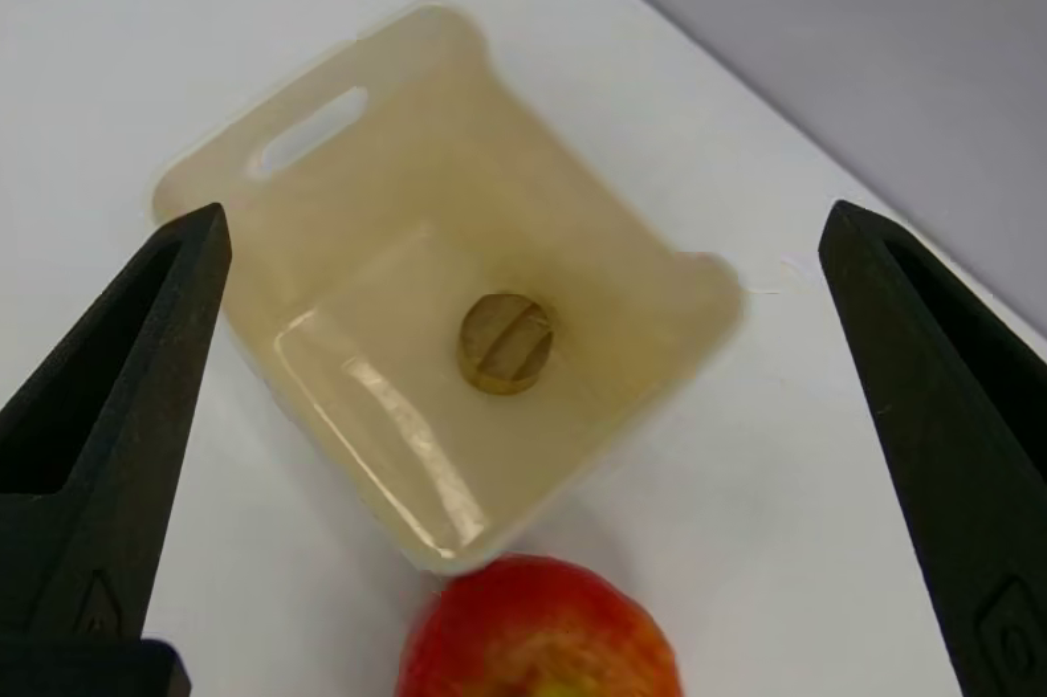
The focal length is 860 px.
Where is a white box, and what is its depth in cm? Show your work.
Location: (441, 237)
Endpoints: (286, 405), (567, 148)
Apparent span = √((567 - 286)² + (405 - 148)²) = 381 px
True span ≈ 15.0 cm
Depth = focal length · true span / apparent span = 860 · 15.0 / 381 = 33.9 cm
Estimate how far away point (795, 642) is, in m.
0.285
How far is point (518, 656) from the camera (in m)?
0.218
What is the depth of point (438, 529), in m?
0.296
